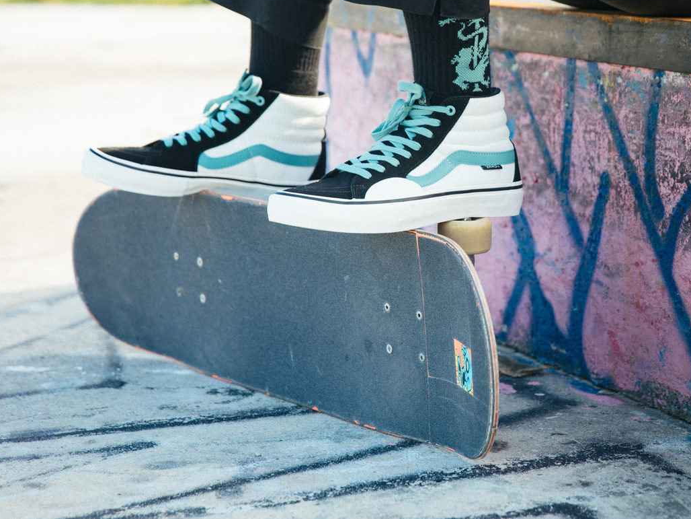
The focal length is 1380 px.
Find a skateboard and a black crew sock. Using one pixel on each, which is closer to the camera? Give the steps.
Skateboard: pixel (298, 312), depth ≈ 154.1 cm
Black crew sock: pixel (450, 53), depth ≈ 140.0 cm
Compare the depths: 140.0 < 154.1
Closer to the camera: black crew sock
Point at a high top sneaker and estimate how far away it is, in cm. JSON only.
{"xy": [417, 169], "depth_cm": 138.5}
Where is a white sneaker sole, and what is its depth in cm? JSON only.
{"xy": [390, 211], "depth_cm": 135.7}
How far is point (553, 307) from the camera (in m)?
1.685
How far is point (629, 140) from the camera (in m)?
1.557
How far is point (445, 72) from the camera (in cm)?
141.2
